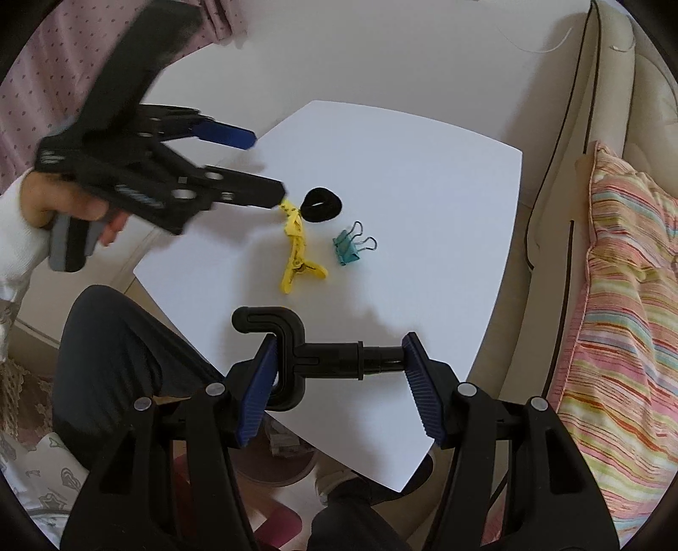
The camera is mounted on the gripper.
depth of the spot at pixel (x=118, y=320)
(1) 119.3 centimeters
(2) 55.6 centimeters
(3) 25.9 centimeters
3
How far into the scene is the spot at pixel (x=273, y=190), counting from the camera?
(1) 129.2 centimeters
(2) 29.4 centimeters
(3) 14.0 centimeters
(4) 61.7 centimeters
3
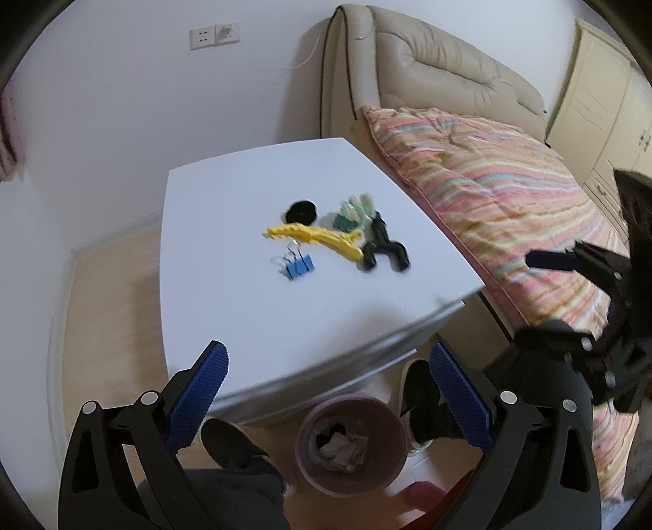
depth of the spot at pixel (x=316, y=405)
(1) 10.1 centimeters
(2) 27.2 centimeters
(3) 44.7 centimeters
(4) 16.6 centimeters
3
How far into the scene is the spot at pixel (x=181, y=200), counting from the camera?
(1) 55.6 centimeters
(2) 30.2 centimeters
2
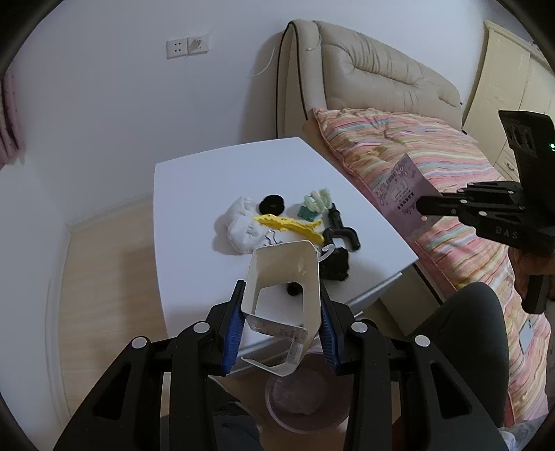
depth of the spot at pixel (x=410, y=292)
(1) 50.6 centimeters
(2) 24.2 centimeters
1
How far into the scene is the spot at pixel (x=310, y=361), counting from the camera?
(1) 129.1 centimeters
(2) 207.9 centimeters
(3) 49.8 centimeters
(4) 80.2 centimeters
3
